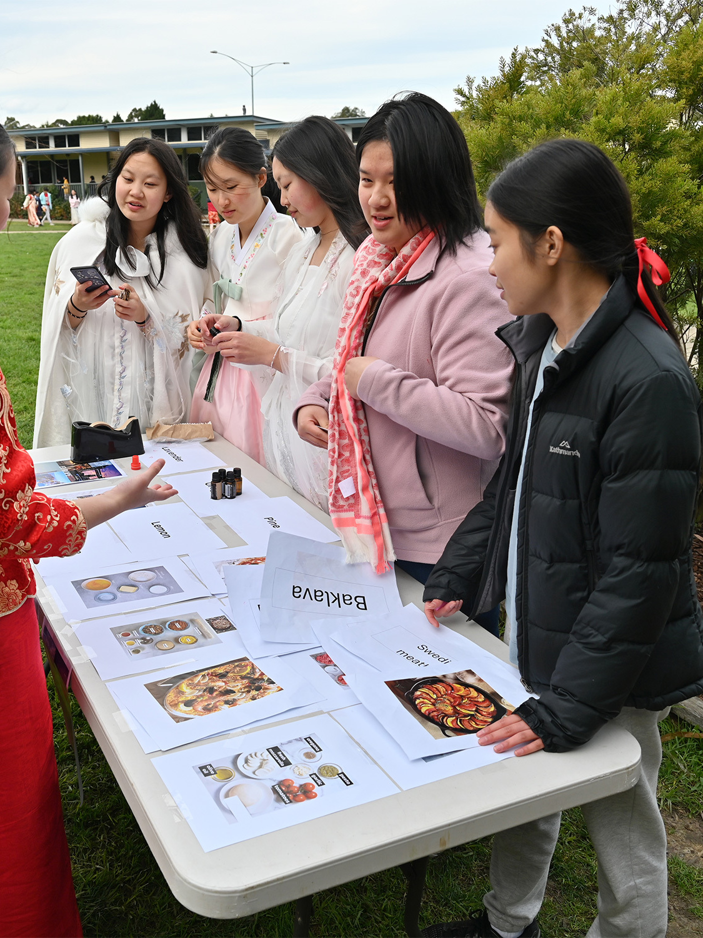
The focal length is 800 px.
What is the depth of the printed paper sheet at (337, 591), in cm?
177.6
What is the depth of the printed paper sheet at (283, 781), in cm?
126.5
